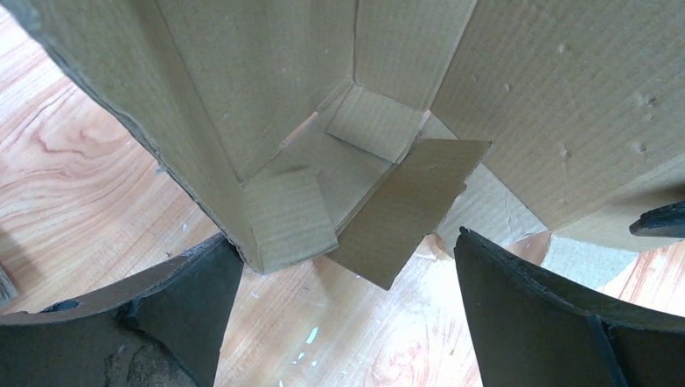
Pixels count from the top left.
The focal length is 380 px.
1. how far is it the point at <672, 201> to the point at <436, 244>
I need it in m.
Roughly 0.107 meters
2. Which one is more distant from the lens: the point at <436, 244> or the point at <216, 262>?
The point at <436, 244>
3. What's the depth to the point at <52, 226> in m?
Roughly 0.176 meters
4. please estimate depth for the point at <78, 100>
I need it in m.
Roughly 0.188 meters
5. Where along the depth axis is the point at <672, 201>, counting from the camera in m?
Roughly 0.134 meters
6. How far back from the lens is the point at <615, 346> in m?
Roughly 0.059 meters
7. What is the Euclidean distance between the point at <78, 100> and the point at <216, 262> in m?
Roughly 0.133 meters
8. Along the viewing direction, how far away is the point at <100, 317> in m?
Roughly 0.066 meters
